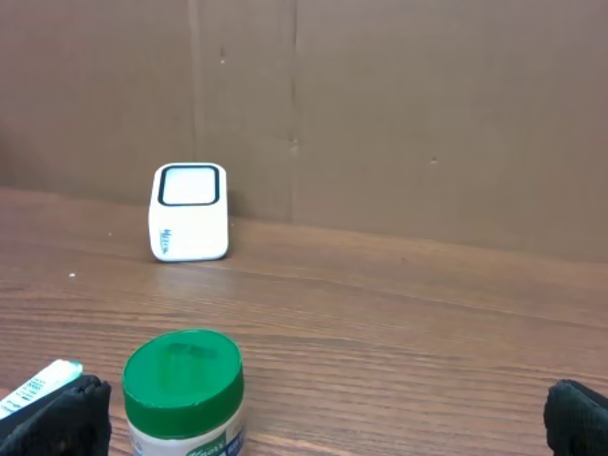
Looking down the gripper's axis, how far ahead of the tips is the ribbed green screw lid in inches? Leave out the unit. 4.8
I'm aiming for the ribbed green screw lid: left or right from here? left
